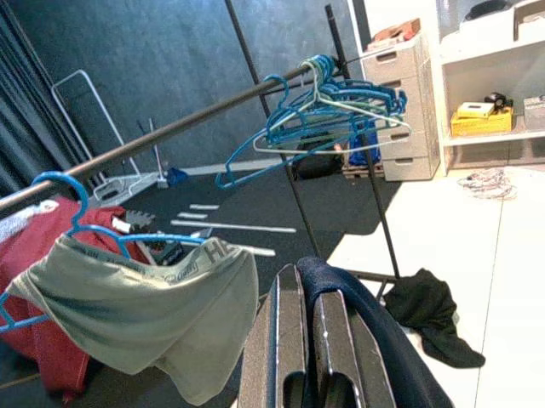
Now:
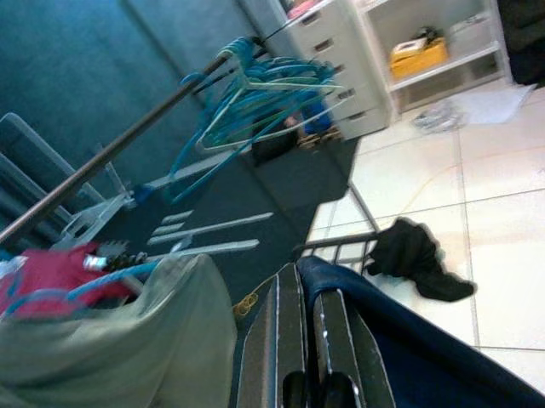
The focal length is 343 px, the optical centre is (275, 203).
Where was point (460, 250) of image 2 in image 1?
[475, 320]
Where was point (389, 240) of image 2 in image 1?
[408, 287]
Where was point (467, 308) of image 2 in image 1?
[471, 379]
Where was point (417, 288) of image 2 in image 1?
[422, 344]
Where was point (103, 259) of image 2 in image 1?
[128, 225]
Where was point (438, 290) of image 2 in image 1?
[444, 352]
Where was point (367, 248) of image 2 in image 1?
[382, 289]
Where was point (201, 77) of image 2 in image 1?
[280, 80]
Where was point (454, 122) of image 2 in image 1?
[500, 193]
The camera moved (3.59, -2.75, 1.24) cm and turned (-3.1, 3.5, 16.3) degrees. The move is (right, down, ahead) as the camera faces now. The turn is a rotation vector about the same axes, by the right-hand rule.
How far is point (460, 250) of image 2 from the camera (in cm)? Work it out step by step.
In image 1: (475, 320)
Lens distortion: small
Corrected for the turn = (475, 320) rotated by (3.1, -3.5, -16.3) degrees = (467, 242)
Shift in y = 242 − 250 = -8 px, too small to triangulate
Depth ≈ 112.9 cm
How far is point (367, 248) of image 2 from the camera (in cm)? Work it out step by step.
In image 1: (382, 289)
Lens distortion: small
Corrected for the turn = (382, 289) rotated by (3.1, -3.5, -16.3) degrees = (375, 239)
Shift in y = 239 − 248 = -9 px, too small to triangulate
Depth ≈ 120.7 cm
